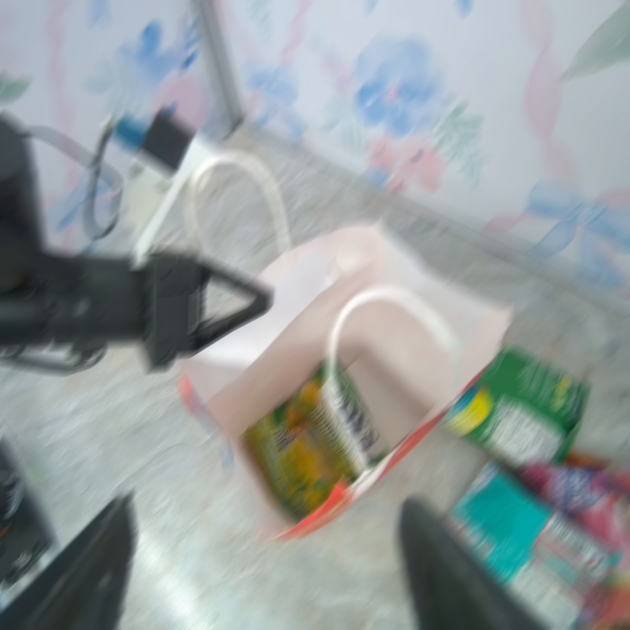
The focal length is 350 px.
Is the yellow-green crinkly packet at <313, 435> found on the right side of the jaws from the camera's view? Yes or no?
Yes.
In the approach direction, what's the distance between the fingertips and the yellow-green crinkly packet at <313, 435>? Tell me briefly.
0.258 metres more.
